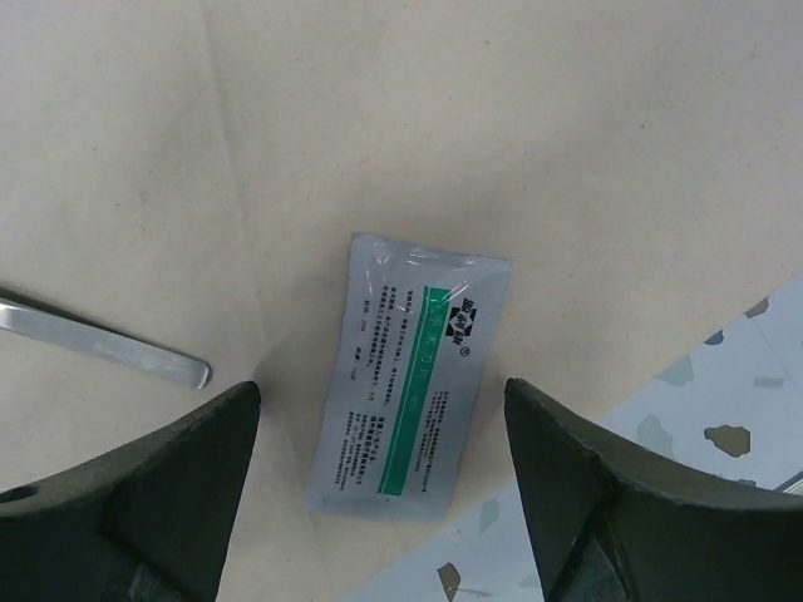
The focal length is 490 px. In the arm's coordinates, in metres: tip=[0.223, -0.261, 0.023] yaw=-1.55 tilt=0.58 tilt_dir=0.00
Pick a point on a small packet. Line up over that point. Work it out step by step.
Small packet: at (422, 306)
Going straight down, the gripper lands at: (382, 379)
Offset right in the picture ≈ 0.012 m
Offset up in the picture ≈ 0.024 m
Picture right, in the arm's axes = (cos(yaw), sin(yaw)) = (cos(-1.55), sin(-1.55)) = (0.021, -1.000)
Picture up, in the arm's axes = (-sin(yaw), cos(yaw)) = (1.000, 0.021)
Move = offset right * picture right + offset up * picture up = 0.012 * (0.021, -1.000) + 0.024 * (1.000, 0.021) = (0.024, -0.011) m
Goal = tip + move = (0.223, -0.261) + (0.024, -0.011) = (0.247, -0.272) m
Distance to move = sqrt(0.024^2 + (-0.011)^2) = 0.026 m
Lined up already (within 0.02 m)? 0.026 >= 0.02, so no
